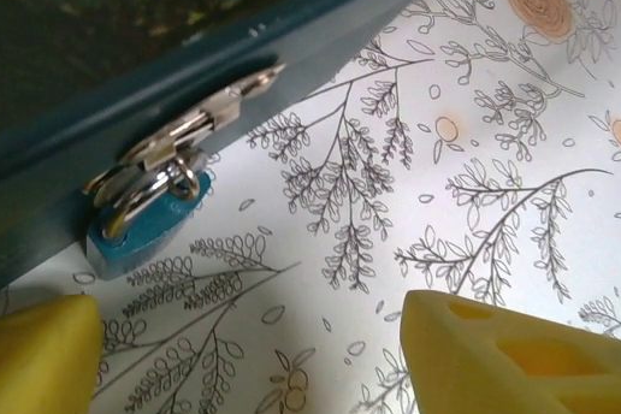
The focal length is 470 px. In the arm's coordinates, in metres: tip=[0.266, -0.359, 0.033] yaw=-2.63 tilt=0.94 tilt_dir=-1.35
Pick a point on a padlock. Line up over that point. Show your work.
Padlock: pixel (142, 223)
Where the gripper would land: (225, 319)
Offset right in the picture ≈ -0.024 m
Offset up in the picture ≈ 0.014 m
Picture right, in the arm's axes = (cos(yaw), sin(yaw)) = (cos(-2.63), sin(-2.63)) = (-0.872, -0.490)
Picture up, in the arm's axes = (-sin(yaw), cos(yaw)) = (0.490, -0.872)
Move = offset right × picture right + offset up × picture up = -0.024 × (-0.872, -0.490) + 0.014 × (0.490, -0.872) = (0.028, 0.000) m
Goal = tip + move = (0.266, -0.359) + (0.028, 0.000) = (0.294, -0.359) m
Length of the move = √(0.028² + 0.000²) = 0.028 m
Lined up already (within 0.02 m)? 0.028 ≥ 0.02, so no
